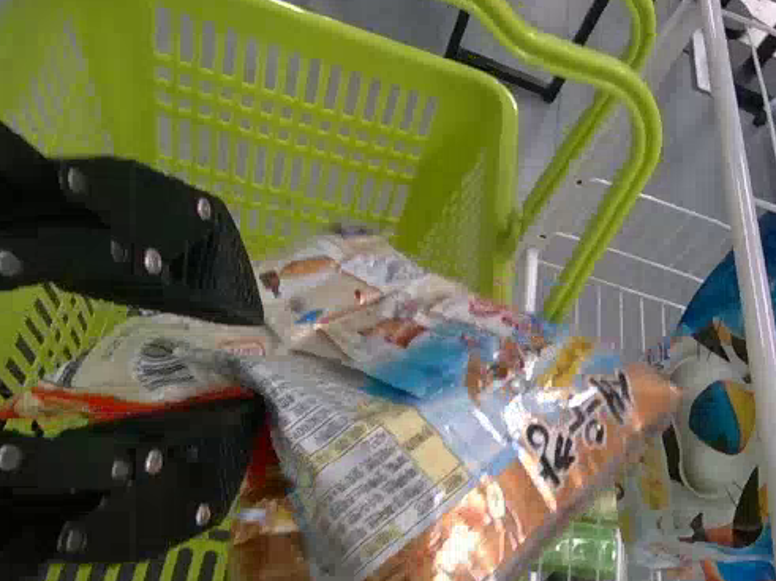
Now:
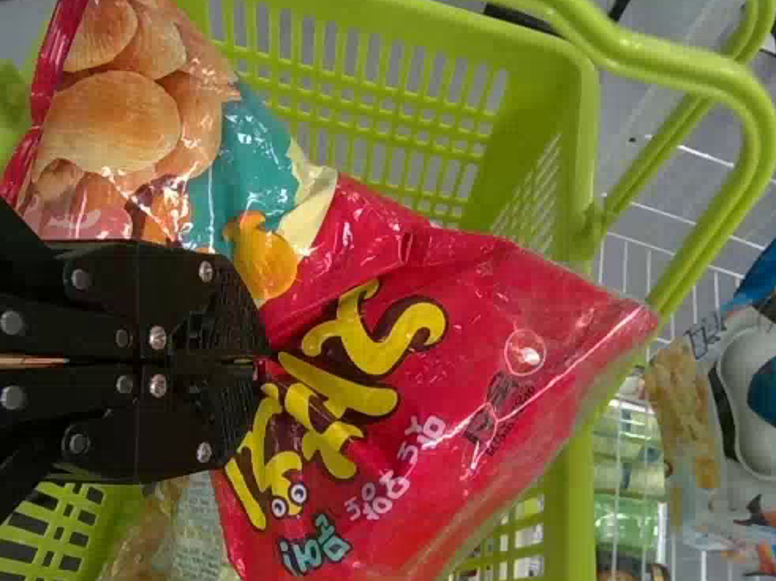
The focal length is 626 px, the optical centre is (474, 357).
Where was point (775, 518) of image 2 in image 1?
[715, 534]
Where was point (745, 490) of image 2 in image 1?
[688, 508]
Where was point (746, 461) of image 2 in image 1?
[689, 482]
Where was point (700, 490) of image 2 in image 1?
[649, 510]
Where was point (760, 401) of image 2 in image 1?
[700, 425]
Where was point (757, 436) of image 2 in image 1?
[698, 458]
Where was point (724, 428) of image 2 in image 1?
[668, 451]
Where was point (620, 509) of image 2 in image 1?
[578, 533]
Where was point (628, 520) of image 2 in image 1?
[587, 544]
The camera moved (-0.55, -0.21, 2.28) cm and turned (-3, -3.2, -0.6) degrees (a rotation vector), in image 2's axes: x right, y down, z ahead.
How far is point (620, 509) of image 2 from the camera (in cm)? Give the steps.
Same point in image 1: (578, 533)
Lens distortion: small
Without the rotation = (578, 533) rotated by (3, 3.2, 0.6) degrees = (611, 501)
Disparity in x = 611 - 620 = -9 px, too small to triangulate
Depth by eye: about 71.8 cm
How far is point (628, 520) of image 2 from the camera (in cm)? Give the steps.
Same point in image 1: (587, 544)
Lens distortion: small
Without the rotation = (587, 544) rotated by (3, 3.2, 0.6) degrees = (620, 512)
Disparity in x = 620 - 628 = -8 px, too small to triangulate
Depth by eye: about 71.6 cm
